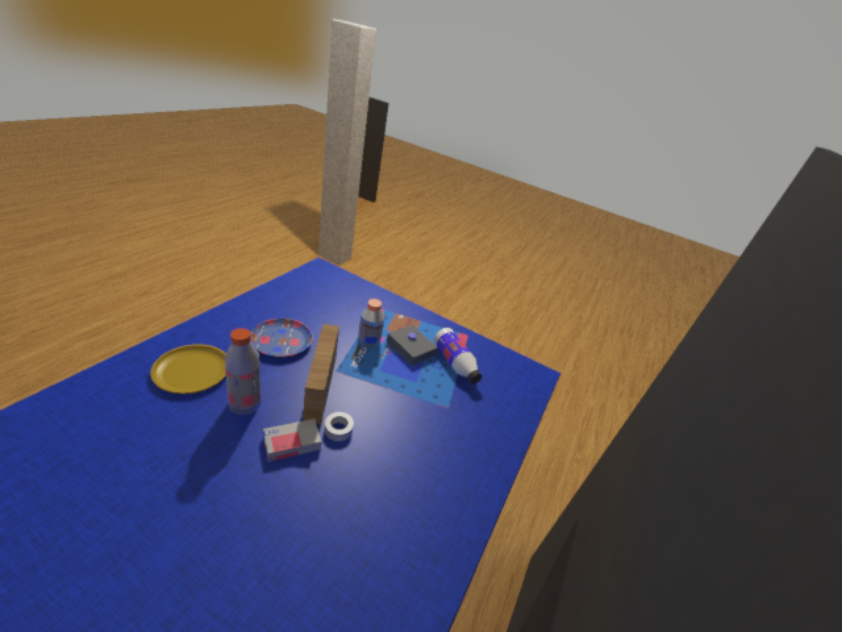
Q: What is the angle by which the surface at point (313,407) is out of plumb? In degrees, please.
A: 0 degrees.
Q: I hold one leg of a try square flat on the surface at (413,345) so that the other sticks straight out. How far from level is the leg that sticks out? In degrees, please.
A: 88 degrees.
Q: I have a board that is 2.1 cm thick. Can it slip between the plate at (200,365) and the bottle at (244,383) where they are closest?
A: Yes.
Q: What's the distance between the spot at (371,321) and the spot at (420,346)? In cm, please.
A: 12.9 cm.
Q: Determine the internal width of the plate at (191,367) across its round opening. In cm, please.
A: 12.7 cm.
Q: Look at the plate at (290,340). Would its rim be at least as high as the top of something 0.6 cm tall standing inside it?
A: Yes.
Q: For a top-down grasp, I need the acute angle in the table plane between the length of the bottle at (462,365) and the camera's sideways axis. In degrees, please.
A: 63 degrees.
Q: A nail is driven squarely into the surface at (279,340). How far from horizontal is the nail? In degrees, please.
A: 90 degrees.
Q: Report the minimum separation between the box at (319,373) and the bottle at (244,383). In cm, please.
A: 8.4 cm.
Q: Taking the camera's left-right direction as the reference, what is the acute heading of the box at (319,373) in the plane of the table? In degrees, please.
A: 89 degrees.
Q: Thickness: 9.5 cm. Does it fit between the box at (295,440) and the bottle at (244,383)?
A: No.
